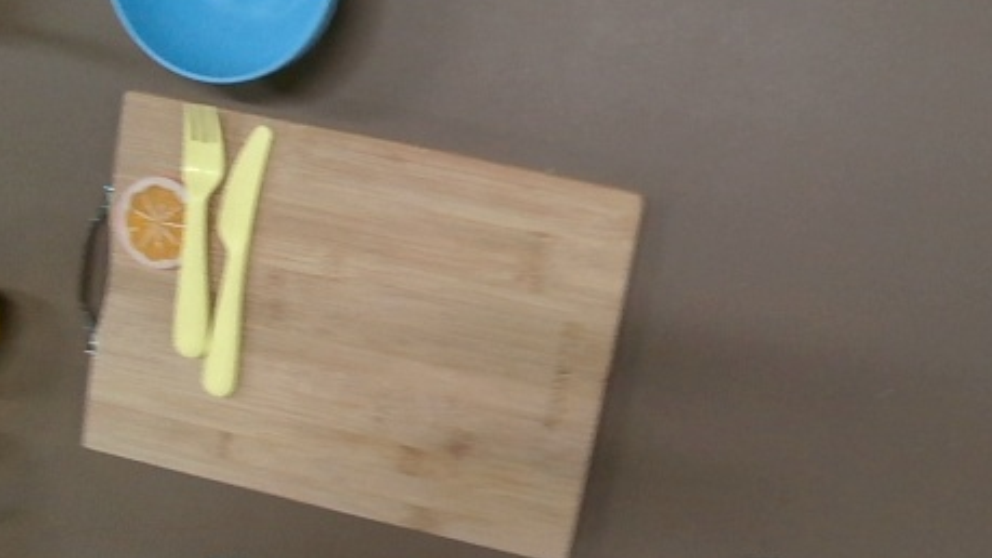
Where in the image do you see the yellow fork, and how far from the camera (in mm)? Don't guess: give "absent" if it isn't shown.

(197, 228), 523 mm

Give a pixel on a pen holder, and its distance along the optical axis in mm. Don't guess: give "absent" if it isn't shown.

absent

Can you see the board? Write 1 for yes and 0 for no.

1

